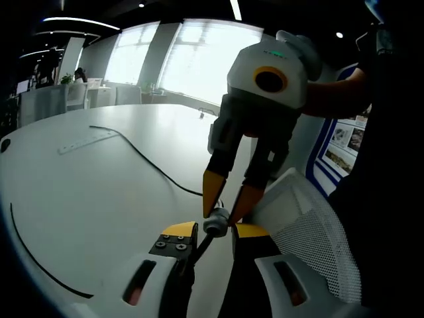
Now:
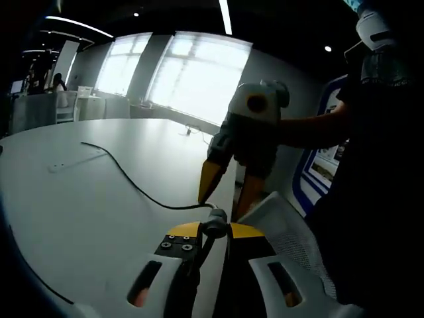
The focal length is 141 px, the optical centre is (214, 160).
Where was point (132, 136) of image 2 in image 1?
[145, 119]
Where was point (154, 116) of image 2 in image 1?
[166, 102]
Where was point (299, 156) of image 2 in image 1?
[313, 142]
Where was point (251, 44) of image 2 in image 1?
[262, 29]
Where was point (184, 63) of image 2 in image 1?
[195, 50]
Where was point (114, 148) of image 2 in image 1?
[125, 130]
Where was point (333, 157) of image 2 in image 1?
[347, 144]
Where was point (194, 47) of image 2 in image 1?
[204, 33]
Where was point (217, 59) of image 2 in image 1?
[228, 44]
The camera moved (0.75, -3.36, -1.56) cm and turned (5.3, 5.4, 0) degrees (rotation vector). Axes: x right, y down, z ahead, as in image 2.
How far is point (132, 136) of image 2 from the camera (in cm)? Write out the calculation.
Same point in image 1: (145, 119)
Lens distortion: too large to triangulate
Depth ≈ 82.1 cm
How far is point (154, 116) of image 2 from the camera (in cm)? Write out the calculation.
Same point in image 1: (166, 102)
Lens distortion: too large to triangulate
Depth ≈ 272.6 cm
